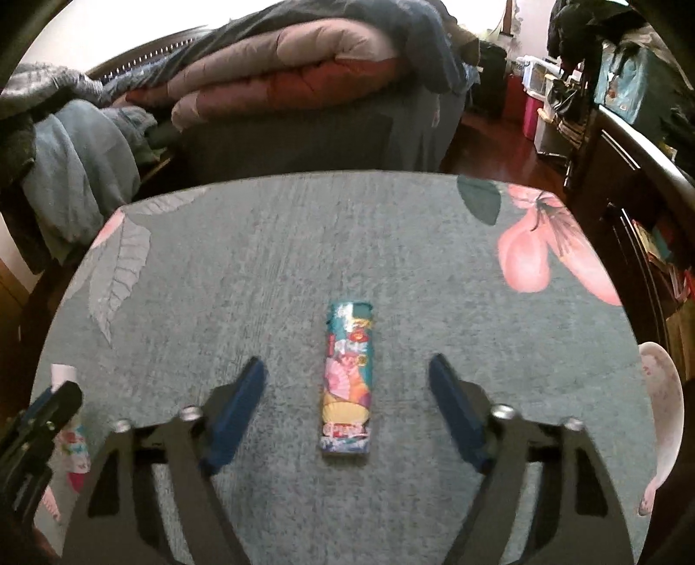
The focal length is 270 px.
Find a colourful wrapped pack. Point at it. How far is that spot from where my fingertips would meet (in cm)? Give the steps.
Where the fingertips would meet: pixel (350, 362), depth ≈ 12.9 cm
Colourful wrapped pack: pixel (349, 383), depth ≈ 11.9 cm
Forward = object depth - fingertip depth = 11.9 - 12.9 = -1.0 cm
Right of the fingertips ≈ -0.1 cm
Down from the fingertips ≈ 0.7 cm
Distance = √(forward² + right² + down²) = √((-1.0)² + (-0.1)² + 0.7²) = 1.2 cm
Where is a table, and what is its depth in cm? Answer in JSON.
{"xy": [282, 261], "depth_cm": 17.8}
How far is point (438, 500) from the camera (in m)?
0.089
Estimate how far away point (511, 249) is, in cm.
17.7
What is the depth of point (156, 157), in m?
0.503
